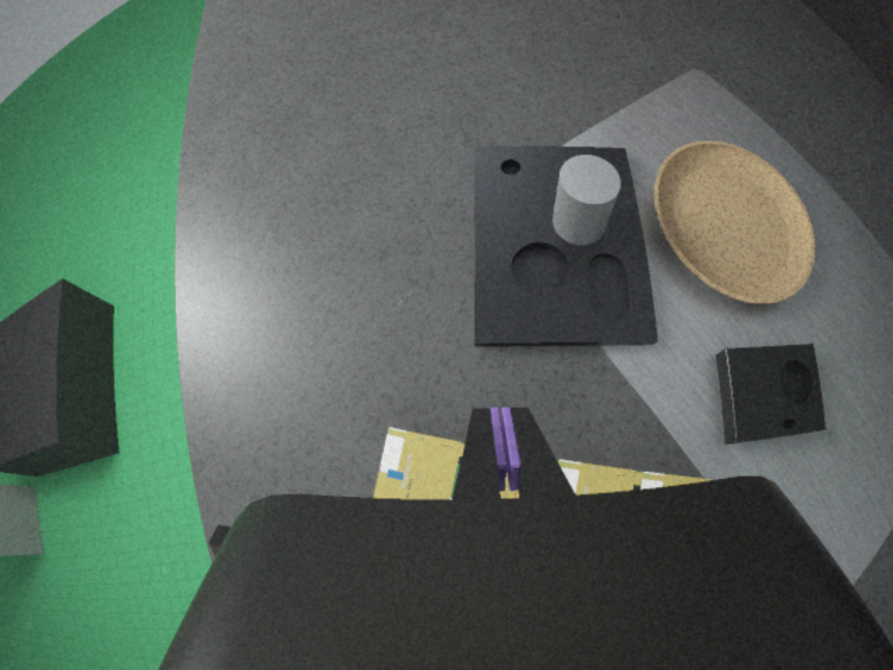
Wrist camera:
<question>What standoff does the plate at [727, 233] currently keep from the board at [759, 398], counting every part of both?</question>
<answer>About 0.036 m.</answer>
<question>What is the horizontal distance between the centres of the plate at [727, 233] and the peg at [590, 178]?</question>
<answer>About 0.151 m.</answer>
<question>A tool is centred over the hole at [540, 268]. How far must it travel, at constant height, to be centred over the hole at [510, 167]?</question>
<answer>About 0.101 m.</answer>
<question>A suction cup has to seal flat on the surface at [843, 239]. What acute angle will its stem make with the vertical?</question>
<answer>About 0°.</answer>
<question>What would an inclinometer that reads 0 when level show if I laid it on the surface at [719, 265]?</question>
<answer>About 1°.</answer>
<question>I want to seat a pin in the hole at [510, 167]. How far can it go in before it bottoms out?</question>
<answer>About 0.010 m.</answer>
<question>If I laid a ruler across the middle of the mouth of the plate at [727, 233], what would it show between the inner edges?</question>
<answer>About 0.160 m.</answer>
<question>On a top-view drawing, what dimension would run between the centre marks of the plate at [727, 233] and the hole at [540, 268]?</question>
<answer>About 0.192 m.</answer>
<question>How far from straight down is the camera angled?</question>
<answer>About 19°.</answer>
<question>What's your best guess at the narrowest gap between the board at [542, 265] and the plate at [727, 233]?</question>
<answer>About 0.014 m.</answer>
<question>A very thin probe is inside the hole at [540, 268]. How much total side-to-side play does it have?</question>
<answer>About 0.046 m.</answer>
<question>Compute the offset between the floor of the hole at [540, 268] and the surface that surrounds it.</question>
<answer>About 0.010 m.</answer>
